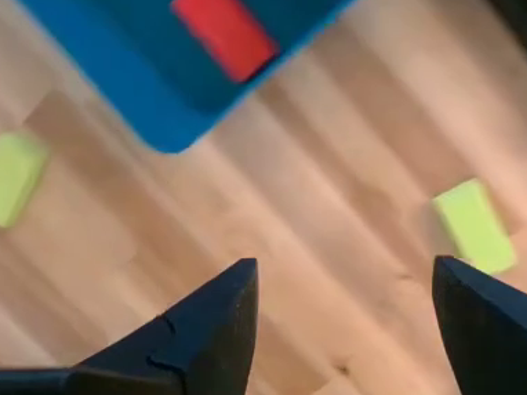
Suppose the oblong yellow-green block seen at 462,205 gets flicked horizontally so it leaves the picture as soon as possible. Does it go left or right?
right
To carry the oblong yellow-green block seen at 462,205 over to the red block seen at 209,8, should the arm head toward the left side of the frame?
yes
